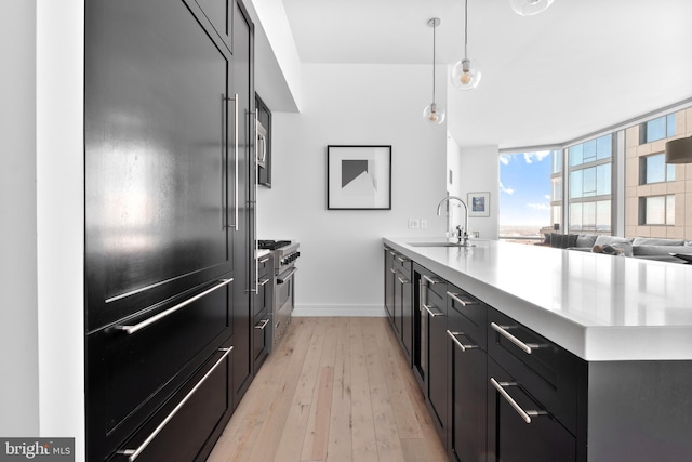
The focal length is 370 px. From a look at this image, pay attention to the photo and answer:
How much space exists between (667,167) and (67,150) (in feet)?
25.0

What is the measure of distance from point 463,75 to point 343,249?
216cm

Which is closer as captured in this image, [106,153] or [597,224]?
[106,153]

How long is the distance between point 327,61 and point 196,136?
117 inches

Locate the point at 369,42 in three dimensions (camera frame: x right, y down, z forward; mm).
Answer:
(225, -1824, 3566)

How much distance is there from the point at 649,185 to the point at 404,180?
4.89 metres

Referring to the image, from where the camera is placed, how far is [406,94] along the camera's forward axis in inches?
158

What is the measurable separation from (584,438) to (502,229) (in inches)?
353

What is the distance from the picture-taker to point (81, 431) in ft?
2.58

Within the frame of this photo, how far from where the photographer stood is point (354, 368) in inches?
102

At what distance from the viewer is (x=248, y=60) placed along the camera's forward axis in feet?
6.88

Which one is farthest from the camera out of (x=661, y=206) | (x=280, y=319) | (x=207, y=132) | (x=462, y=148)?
(x=462, y=148)

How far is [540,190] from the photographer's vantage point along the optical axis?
8.49 m

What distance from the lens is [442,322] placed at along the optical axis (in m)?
1.54

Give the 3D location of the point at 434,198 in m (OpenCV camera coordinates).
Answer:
(0.96, -0.35, 4.01)

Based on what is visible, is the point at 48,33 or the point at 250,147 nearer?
the point at 48,33

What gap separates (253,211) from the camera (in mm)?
2180

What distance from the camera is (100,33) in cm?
85

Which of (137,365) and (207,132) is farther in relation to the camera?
(207,132)

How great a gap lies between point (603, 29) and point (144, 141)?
4078mm

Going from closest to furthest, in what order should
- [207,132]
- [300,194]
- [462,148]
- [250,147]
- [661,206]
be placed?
[207,132]
[250,147]
[300,194]
[661,206]
[462,148]

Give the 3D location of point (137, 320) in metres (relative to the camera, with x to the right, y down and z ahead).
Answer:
(-0.57, 0.25, 1.01)

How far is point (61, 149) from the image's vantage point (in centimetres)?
73
